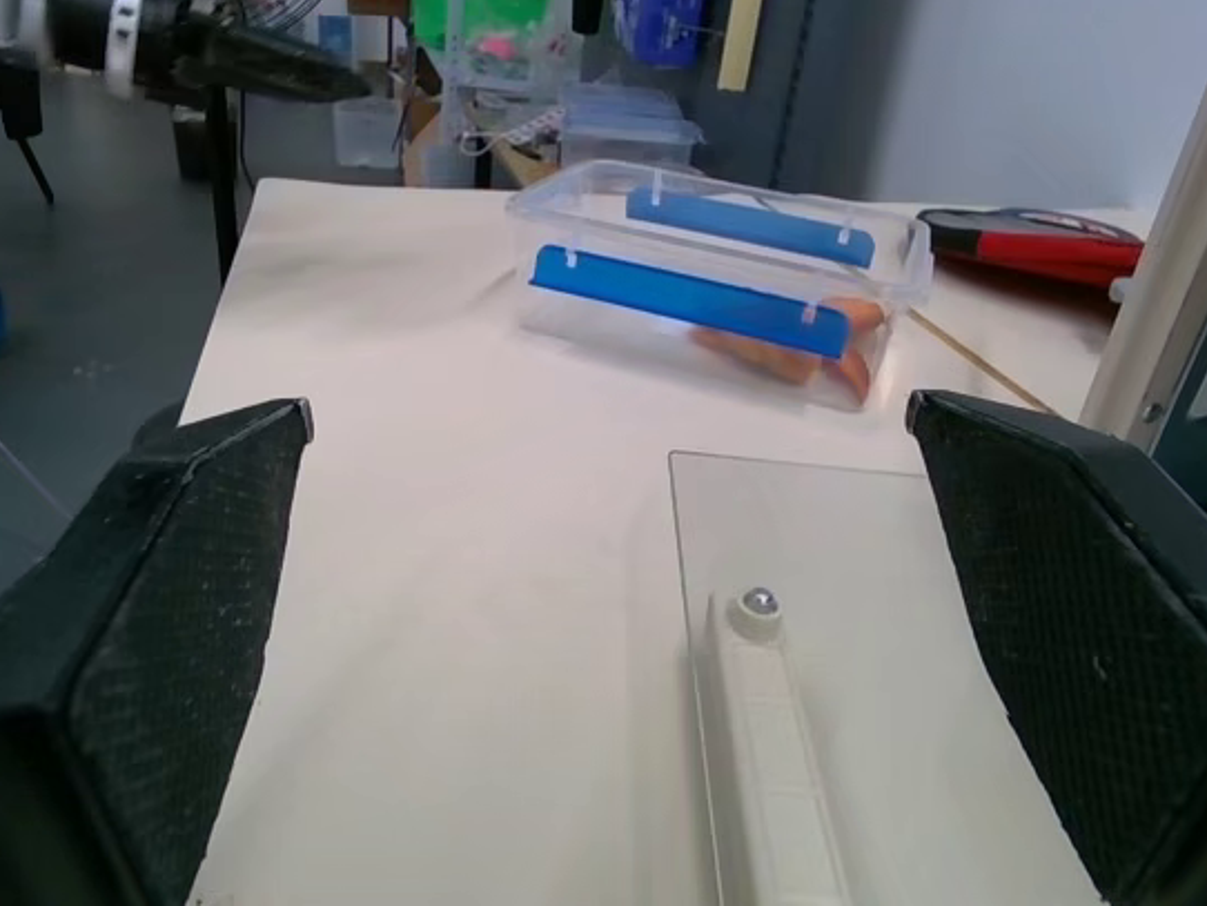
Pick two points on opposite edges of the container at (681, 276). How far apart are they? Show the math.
Actual size ~ 17.9 cm
Opposite edges: (519, 248), (899, 314)
Size in the image = sqrt((899 - 519)**2 + (314 - 248)**2) = 386 px
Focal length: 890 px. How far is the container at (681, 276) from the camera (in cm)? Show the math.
Depth = focal length * actual size / size in the image = 890 * 17.9 / 386 = 41.3 cm
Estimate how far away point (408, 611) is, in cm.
26.6
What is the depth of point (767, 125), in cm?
107.5
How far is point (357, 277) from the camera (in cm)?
49.3
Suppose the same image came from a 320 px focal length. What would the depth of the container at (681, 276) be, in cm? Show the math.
Depth = focal length * actual size / size in the image = 320 * 17.9 / 386 = 14.8 cm
